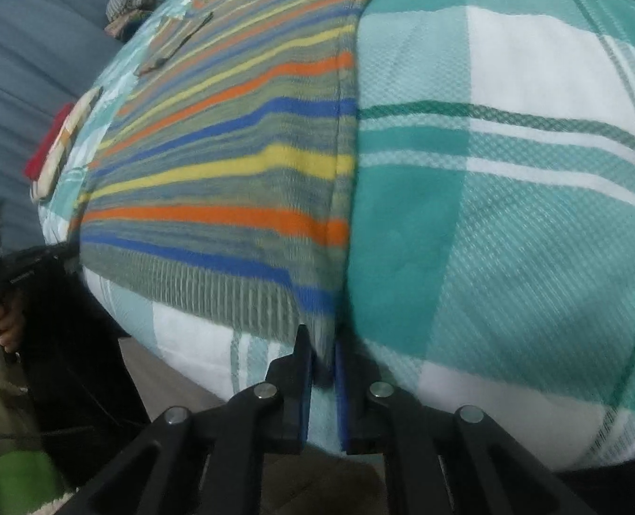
Seen from the camera, point (520, 224) lies at a depth of 7.5 centimeters.
Between point (308, 292) and point (450, 349), the distance is 5.3 centimeters.
A straight line from point (474, 319) to point (78, 268) would be 35.9 centimeters long.
Of point (308, 292) and point (78, 268), the more distant from the viewpoint is point (78, 268).
In the real scene, point (512, 205) and point (509, 54) are separated by 7.6 centimeters, point to point.
Along the camera's viewing axis, point (450, 349) is 8.2 centimeters out.
